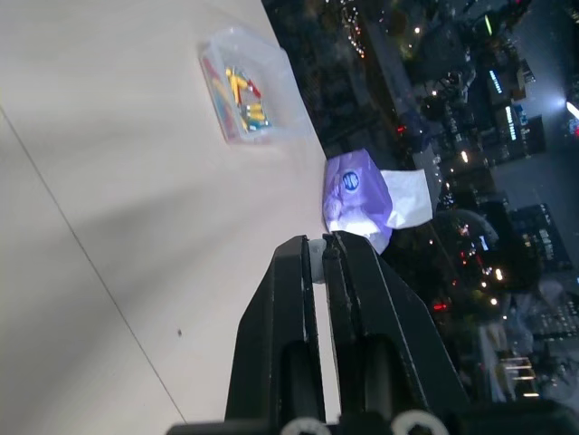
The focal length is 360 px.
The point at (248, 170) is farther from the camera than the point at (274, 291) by 303 millimeters.
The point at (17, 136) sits 180 millimeters from the camera.
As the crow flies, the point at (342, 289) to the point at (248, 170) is 312 millimeters.
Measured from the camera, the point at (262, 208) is 386 millimeters away.
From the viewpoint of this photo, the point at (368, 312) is 64 millimeters away.
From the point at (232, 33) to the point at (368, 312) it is 417 millimeters.
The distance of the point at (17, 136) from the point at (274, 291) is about 179 millimeters.
